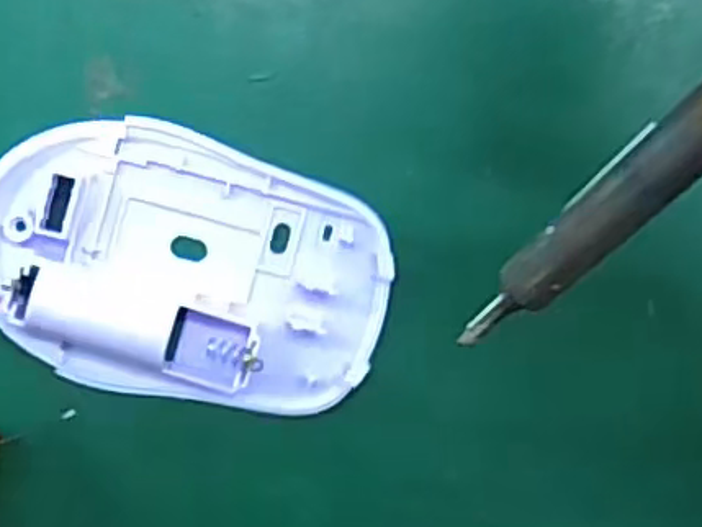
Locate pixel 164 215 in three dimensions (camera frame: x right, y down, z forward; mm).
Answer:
(-45, -12, 217)

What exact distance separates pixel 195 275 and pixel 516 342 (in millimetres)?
84

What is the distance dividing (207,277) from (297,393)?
0.035m

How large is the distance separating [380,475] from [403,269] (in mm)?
52

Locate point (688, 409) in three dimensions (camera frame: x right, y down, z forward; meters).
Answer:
(0.089, 0.039, 0.259)

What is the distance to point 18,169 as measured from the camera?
0.674ft

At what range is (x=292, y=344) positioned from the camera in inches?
8.83

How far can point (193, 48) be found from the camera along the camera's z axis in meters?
0.217

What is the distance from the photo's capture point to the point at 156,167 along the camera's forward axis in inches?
8.46

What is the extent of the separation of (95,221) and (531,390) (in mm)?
119

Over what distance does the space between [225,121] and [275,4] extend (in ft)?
0.102

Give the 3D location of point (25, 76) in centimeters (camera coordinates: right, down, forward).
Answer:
(-7.8, -4.5, 21.1)

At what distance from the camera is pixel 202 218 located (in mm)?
219

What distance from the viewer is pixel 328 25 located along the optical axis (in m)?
0.221

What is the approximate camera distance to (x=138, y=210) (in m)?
0.216

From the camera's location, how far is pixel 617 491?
0.852 feet

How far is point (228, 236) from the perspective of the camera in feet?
0.721
